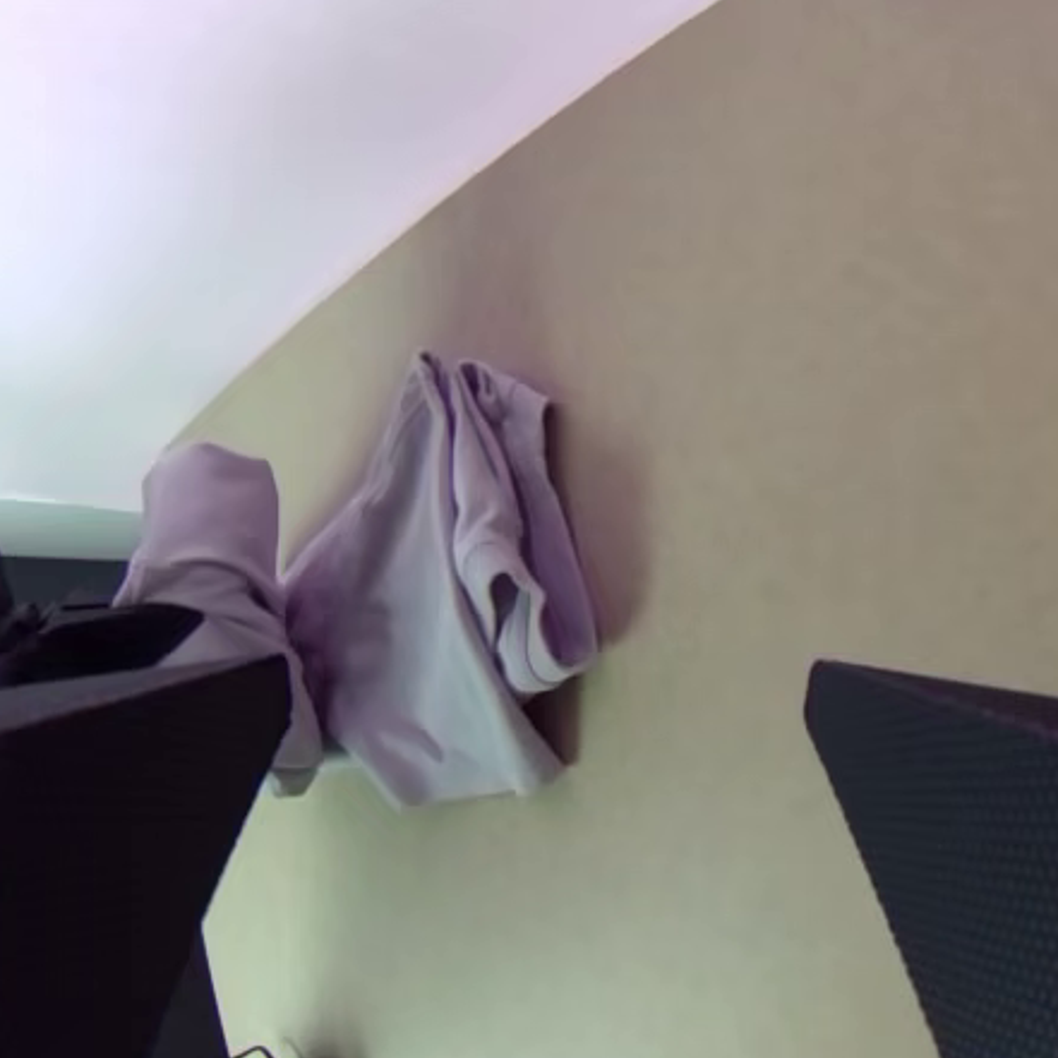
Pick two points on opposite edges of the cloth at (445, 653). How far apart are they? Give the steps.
Actual span: about 19.9 cm
Edges: (393, 406), (476, 795)
Apparent span = sqrt((476 - 393)^2 + (795 - 406)^2) = 398 px
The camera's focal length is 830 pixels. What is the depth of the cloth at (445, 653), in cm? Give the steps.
Depth = focal length * actual span / apparent span = 830 * 19.9 / 398 = 41.5 cm
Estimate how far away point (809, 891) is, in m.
0.254
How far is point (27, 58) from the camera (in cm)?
30.9
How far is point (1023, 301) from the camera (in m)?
0.215
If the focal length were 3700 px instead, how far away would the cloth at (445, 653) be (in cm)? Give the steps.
Depth = focal length * actual span / apparent span = 3700 * 19.9 / 398 = 185.0 cm
